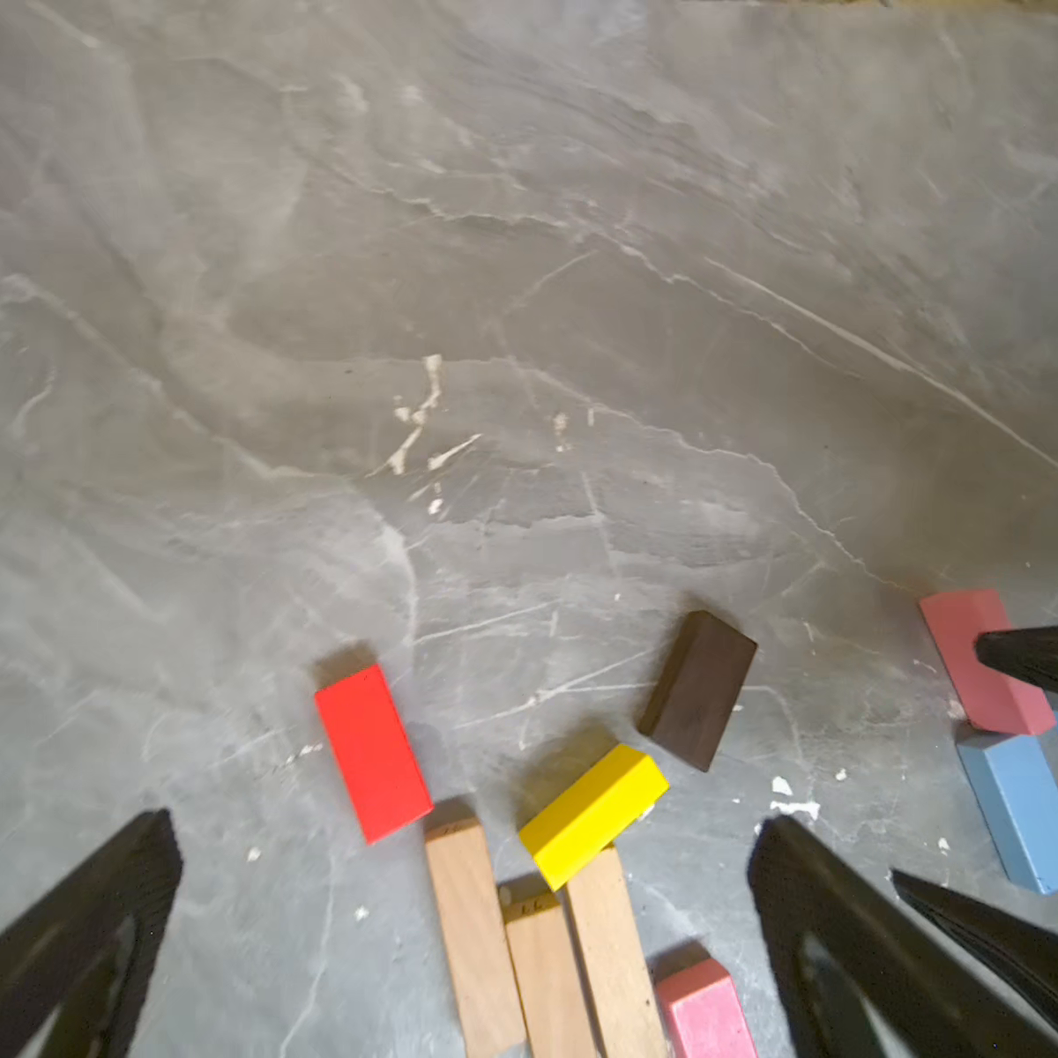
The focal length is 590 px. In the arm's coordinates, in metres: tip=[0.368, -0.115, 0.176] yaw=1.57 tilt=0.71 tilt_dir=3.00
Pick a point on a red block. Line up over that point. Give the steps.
Red block: pixel (357, 711)
Going straight down, the gripper lands at: (409, 735)
Offset right in the image ≈ -0.021 m
Offset up in the image ≈ 0.009 m
Image right, in the arm's axes = (cos(yaw), sin(yaw)) = (cos(1.57), sin(1.57)) = (0.001, 1.000)
Image up, in the arm's axes = (-sin(yaw), cos(yaw)) = (-1.000, 0.001)
Move = offset right · image right + offset up · image up = -0.021 · (0.001, 1.000) + 0.009 · (-1.000, 0.001) = (-0.009, -0.021) m
New position = tip + move = (0.368, -0.115) + (-0.009, -0.021) = (0.359, -0.136) m
Length of the move = √((-0.009)² + (-0.021)²) = 0.023 m
Lined up to begin with (within 0.02 m)? 0.023 ≥ 0.02, so no
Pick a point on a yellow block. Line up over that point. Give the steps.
Yellow block: pixel (575, 828)
Going straight down, the gripper lands at: (409, 735)
Offset right in the image ≈ 0.066 m
Offset up in the image ≈ -0.033 m
Image right, in the arm's axes = (cos(yaw), sin(yaw)) = (cos(1.57), sin(1.57)) = (0.001, 1.000)
Image up, in the arm's axes = (-sin(yaw), cos(yaw)) = (-1.000, 0.001)
Move = offset right · image right + offset up · image up = 0.066 · (0.001, 1.000) + (-0.033) · (-1.000, 0.001) = (0.033, 0.066) m
New position = tip + move = (0.368, -0.115) + (0.033, 0.066) = (0.401, -0.049) m
Length of the move = √(0.033² + 0.066²) = 0.074 m
Lined up to begin with (within 0.02 m)? 0.074 ≥ 0.02, so no
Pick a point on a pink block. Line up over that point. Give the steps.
Pink block: pixel (1004, 707)
Going straight down, the gripper lands at: (409, 735)
Offset right in the image ≈ 0.269 m
Offset up in the image ≈ 0.008 m
Image right, in the arm's axes = (cos(yaw), sin(yaw)) = (cos(1.57), sin(1.57)) = (0.001, 1.000)
Image up, in the arm's axes = (-sin(yaw), cos(yaw)) = (-1.000, 0.001)
Move = offset right · image right + offset up · image up = 0.269 · (0.001, 1.000) + 0.008 · (-1.000, 0.001) = (-0.008, 0.269) m
New position = tip + move = (0.368, -0.115) + (-0.008, 0.269) = (0.360, 0.154) m
Length of the move = √((-0.008)² + 0.269²) = 0.269 m
Lined up to begin with (within 0.02 m)? 0.269 ≥ 0.02, so no
